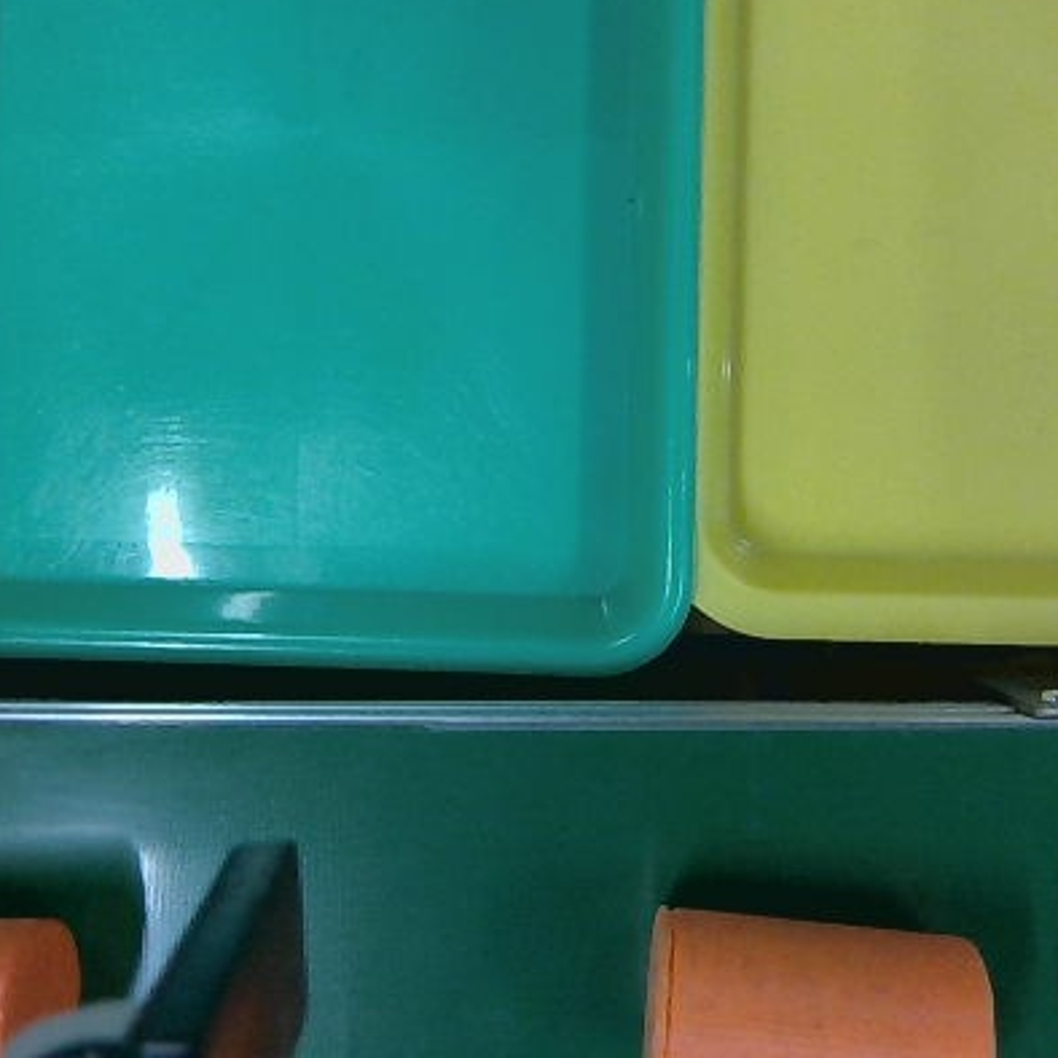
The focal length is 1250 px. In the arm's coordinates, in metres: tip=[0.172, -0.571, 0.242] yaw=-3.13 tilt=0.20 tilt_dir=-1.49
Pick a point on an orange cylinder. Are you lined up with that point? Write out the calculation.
Orange cylinder: pixel (745, 989)
Where the gripper would land: (636, 673)
Error right in the image ≈ 0.024 m
Error up in the image ≈ -0.069 m
Image right, in the arm's axes = (cos(yaw), sin(yaw)) = (cos(-3.13), sin(-3.13)) = (-1.000, -0.012)
Image up, in the arm's axes = (-sin(yaw), cos(yaw)) = (0.012, -1.000)
Move = error right × image right + error up × image up = 0.024 × (-1.000, -0.012) + (-0.069) × (0.012, -1.000) = (-0.025, 0.069) m
New position = tip + move = (0.172, -0.571) + (-0.025, 0.069) = (0.147, -0.502) m
Distance to move = √((-0.025)² + 0.069²) = 0.073 m
Lined up (within 0.02 m)? 0.073 ≥ 0.02, so no
